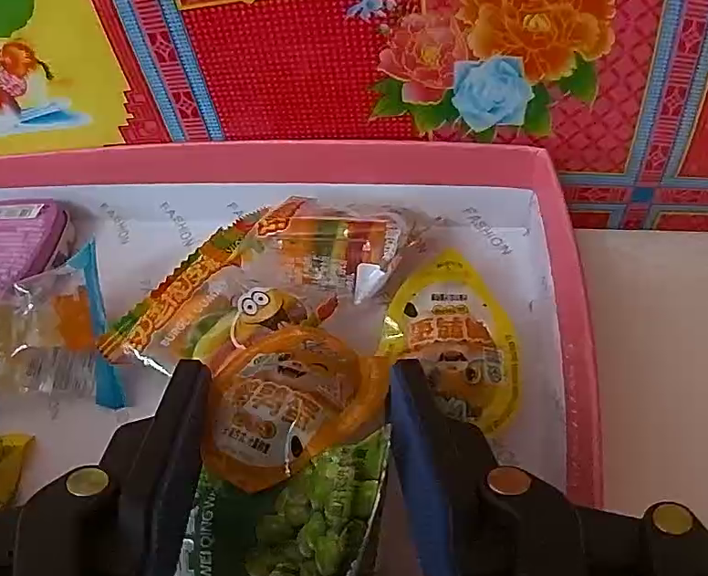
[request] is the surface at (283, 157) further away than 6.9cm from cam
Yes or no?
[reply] yes
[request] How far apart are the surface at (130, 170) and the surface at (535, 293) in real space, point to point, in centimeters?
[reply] Around 14.0cm.
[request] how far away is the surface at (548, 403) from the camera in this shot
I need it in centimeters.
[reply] It's about 13.8cm away.
